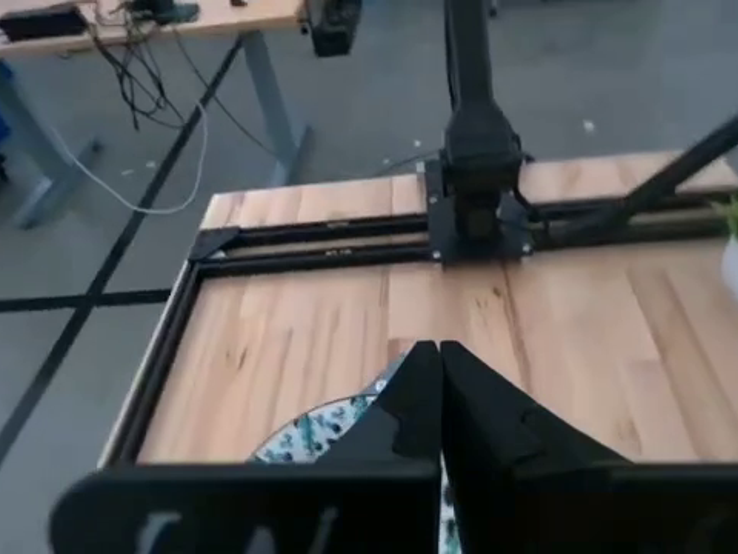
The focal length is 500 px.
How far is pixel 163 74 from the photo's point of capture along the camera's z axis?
3317 mm

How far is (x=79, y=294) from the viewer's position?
2052 mm

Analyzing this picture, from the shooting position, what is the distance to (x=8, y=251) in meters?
2.36

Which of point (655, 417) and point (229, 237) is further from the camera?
point (229, 237)

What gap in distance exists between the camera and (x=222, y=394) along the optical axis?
535 mm

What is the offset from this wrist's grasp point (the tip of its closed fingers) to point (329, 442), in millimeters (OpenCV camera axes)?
(-35, 58, 128)

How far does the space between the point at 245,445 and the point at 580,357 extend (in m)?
0.35

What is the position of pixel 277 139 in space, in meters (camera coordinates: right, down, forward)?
(-0.413, -0.626, 2.294)

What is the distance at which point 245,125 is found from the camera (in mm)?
2767

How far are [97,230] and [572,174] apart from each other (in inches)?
89.61

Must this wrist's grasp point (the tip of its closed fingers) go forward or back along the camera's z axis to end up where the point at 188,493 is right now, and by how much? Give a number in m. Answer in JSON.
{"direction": "back", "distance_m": 0.074}

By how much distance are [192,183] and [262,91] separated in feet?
2.05

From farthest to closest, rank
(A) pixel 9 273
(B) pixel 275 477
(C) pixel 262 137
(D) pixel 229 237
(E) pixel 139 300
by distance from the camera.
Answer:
1. (C) pixel 262 137
2. (A) pixel 9 273
3. (E) pixel 139 300
4. (D) pixel 229 237
5. (B) pixel 275 477

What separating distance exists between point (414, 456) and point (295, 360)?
0.50 m

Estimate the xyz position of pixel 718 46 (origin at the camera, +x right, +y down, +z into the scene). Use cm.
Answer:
(193.1, -127.0, 263.0)

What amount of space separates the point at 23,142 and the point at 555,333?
2868 mm

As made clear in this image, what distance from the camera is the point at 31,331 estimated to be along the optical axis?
195.2cm

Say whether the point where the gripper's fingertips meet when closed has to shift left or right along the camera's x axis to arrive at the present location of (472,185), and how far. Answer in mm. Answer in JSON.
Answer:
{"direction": "right", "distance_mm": 96}

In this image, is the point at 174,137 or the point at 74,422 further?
the point at 174,137

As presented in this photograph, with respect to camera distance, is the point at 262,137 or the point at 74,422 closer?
the point at 74,422

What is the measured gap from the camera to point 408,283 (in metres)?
0.60

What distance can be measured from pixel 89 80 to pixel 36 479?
301.6cm

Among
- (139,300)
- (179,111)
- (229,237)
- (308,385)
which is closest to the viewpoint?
(308,385)

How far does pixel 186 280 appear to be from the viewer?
2.119 ft

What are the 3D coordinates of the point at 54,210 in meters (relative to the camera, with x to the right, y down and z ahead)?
(-1.558, -0.332, 2.544)

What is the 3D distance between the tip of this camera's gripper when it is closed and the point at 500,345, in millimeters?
433

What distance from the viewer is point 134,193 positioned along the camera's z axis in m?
2.52
